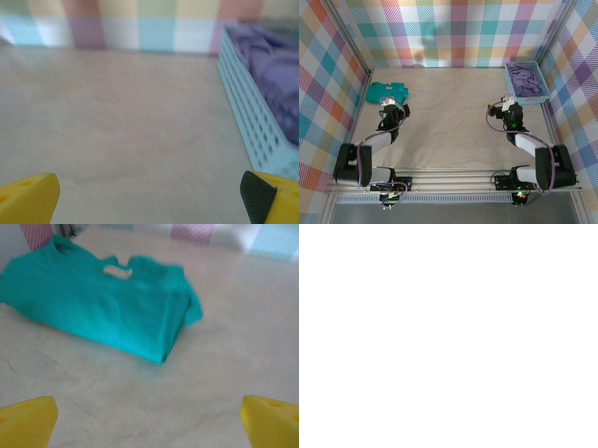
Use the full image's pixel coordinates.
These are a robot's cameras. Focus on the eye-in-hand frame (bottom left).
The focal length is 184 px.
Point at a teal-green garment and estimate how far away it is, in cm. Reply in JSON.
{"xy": [103, 312], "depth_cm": 20.0}
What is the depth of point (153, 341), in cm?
18.5
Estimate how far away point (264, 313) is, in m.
0.280
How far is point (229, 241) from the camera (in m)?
0.389
